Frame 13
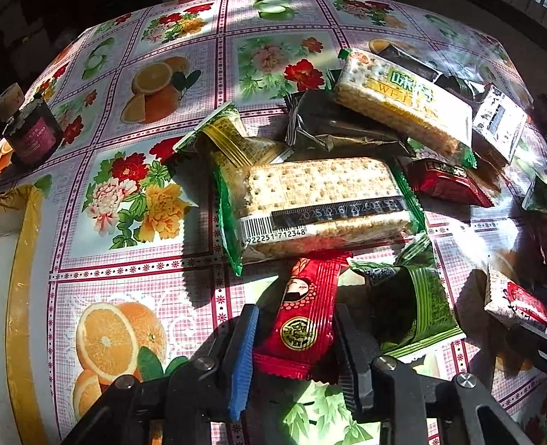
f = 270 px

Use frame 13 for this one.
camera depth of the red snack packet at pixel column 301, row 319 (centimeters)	10.1
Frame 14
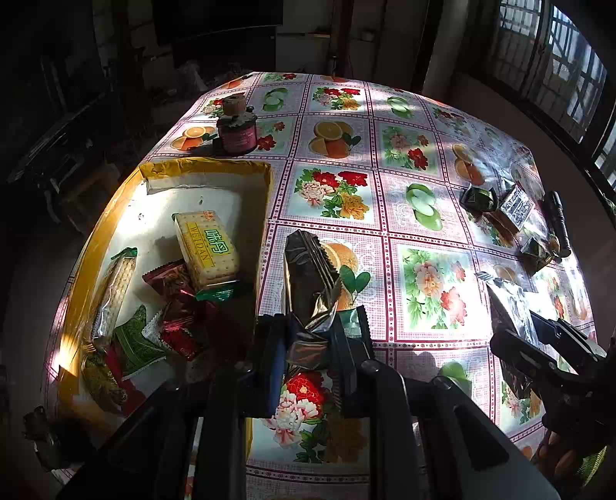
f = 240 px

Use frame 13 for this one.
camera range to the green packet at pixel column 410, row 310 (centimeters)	9.8
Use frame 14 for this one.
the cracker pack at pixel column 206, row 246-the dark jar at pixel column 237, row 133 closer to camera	cracker pack
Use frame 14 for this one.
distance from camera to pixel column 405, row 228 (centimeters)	26.2
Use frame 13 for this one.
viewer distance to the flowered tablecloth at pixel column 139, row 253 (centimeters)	14.8
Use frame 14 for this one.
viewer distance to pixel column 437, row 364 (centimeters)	18.1
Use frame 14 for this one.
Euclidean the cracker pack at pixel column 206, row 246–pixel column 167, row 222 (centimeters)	9.7
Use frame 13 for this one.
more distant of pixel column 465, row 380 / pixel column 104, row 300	pixel column 104, row 300
